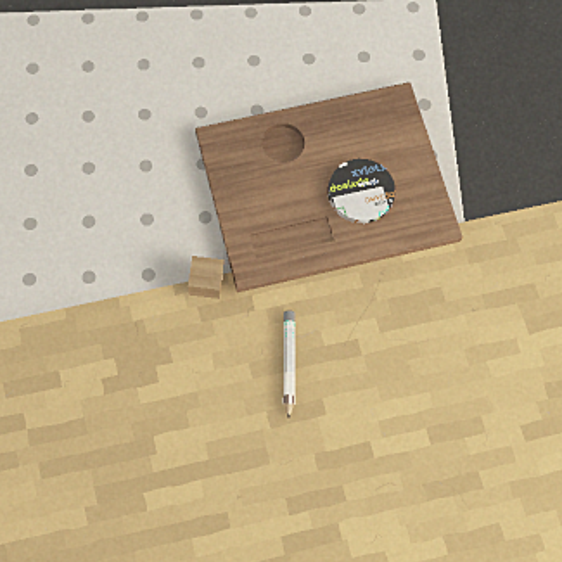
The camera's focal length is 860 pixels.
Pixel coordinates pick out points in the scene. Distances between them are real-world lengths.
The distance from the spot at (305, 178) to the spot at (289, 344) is 5.6 inches.
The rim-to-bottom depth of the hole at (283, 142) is 0.3 inches.
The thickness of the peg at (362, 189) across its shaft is 2.2 inches.
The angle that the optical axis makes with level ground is 72°.
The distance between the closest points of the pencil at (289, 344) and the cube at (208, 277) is 2.1 inches.
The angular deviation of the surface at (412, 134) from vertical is 90°.
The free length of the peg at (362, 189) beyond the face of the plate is 0.3 inches.
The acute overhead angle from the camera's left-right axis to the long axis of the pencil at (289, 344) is 90°.
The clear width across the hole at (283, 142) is 1.4 inches.
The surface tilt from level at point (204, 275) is 0°.
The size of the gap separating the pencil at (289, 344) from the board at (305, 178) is 1.0 inches.
